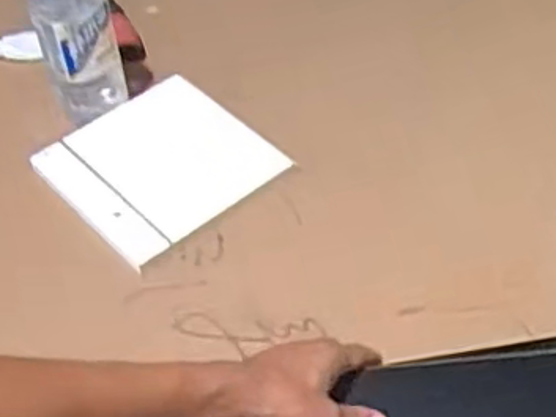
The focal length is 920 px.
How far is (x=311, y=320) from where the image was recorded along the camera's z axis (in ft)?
2.625

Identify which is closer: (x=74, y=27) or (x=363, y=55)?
(x=74, y=27)

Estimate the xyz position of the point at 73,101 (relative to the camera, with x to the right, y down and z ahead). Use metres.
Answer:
(-0.215, -0.112, 0.974)

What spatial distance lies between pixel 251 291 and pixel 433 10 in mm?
570

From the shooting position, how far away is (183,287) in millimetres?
837

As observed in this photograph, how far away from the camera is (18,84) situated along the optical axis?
1049mm

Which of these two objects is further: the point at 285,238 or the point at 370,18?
the point at 370,18

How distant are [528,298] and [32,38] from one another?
0.615 metres

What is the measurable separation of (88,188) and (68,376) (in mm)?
404

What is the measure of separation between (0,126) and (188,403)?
21.66 inches

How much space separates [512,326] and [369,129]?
535mm

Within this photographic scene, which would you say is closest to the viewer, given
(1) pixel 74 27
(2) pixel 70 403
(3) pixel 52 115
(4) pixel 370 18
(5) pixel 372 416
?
(2) pixel 70 403

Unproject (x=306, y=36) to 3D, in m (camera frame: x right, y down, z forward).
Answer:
(0.038, -0.230, 1.243)

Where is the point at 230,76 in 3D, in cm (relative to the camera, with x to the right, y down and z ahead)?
(-6.5, -18.2, 127.5)

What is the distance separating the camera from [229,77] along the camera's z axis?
4.191 feet

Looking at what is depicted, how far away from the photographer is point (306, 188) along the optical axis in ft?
2.918

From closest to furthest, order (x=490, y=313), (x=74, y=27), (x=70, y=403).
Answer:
(x=70, y=403), (x=490, y=313), (x=74, y=27)

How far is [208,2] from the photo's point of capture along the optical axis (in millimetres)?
1228

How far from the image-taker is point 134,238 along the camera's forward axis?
0.864 metres

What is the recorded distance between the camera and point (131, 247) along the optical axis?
0.862 meters

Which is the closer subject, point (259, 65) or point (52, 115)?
point (52, 115)

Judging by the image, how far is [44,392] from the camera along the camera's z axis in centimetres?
50.2

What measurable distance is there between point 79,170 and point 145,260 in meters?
0.126
